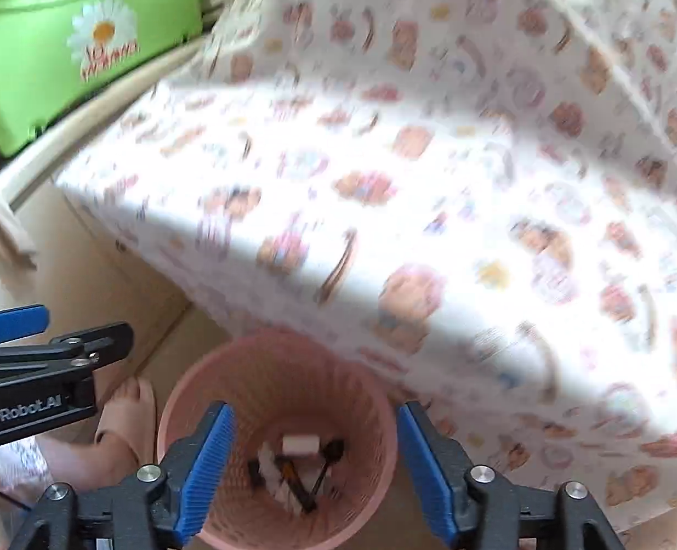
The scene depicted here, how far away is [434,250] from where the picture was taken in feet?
0.47

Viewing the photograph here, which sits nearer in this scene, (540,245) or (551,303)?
(551,303)

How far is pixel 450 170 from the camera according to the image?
7.20 inches

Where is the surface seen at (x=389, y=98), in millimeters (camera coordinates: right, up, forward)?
(43, 146, 248)

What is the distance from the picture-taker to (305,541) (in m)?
0.25

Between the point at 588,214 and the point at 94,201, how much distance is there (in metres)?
0.34

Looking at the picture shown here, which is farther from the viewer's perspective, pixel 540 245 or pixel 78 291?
pixel 78 291

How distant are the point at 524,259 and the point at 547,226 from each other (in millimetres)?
36

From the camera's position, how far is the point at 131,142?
242 millimetres

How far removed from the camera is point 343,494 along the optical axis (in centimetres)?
40.2

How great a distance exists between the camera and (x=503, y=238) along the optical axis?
14.9cm

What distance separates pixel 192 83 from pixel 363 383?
0.37 metres

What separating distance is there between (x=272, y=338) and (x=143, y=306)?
313 millimetres

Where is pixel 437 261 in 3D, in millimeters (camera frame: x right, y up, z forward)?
(42, 6, 139)

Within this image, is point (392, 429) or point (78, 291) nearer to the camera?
point (392, 429)

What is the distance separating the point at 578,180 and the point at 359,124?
0.16 m

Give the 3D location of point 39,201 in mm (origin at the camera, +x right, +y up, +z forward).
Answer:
(-353, 105, 280)

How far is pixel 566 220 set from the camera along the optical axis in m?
0.16

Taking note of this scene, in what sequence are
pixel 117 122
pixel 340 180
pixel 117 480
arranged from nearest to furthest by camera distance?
1. pixel 340 180
2. pixel 117 122
3. pixel 117 480

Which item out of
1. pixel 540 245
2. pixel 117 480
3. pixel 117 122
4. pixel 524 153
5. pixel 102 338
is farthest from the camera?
pixel 117 480

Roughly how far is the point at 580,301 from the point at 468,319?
0.06 m

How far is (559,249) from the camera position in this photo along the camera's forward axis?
146 millimetres

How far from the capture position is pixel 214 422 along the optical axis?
9.2 cm
